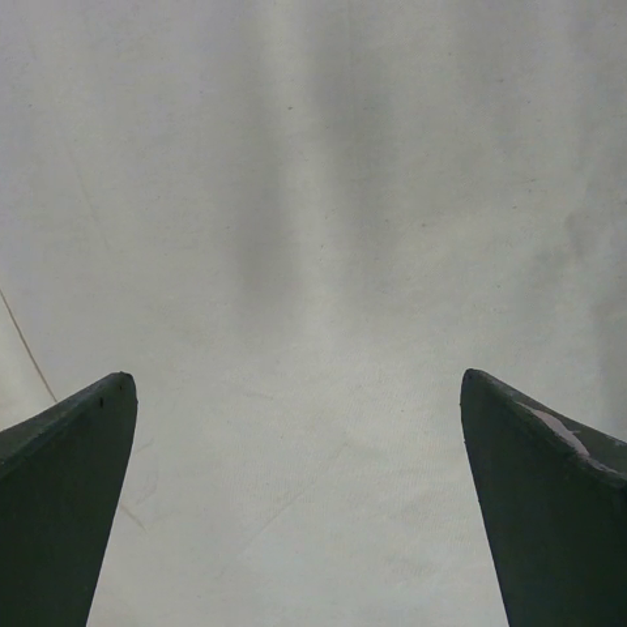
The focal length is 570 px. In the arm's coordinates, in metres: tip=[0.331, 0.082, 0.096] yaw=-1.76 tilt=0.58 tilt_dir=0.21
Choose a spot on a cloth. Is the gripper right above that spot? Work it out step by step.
Cloth: pixel (291, 205)
Where the gripper would land: (348, 293)
Offset right in the picture ~ -0.022 m
Offset up in the picture ~ 0.035 m
Picture right, in the arm's axes = (cos(yaw), sin(yaw)) = (cos(-1.76), sin(-1.76)) = (-0.188, -0.982)
Picture up, in the arm's axes = (-sin(yaw), cos(yaw)) = (0.982, -0.188)
Move = offset right * picture right + offset up * picture up = -0.022 * (-0.188, -0.982) + 0.035 * (0.982, -0.188) = (0.039, 0.015) m
New position = tip + move = (0.331, 0.082) + (0.039, 0.015) = (0.370, 0.097) m
Distance to move = sqrt(0.039**2 + 0.015**2) = 0.042 m
Lined up (within 0.02 m)? 0.042 >= 0.02, so no
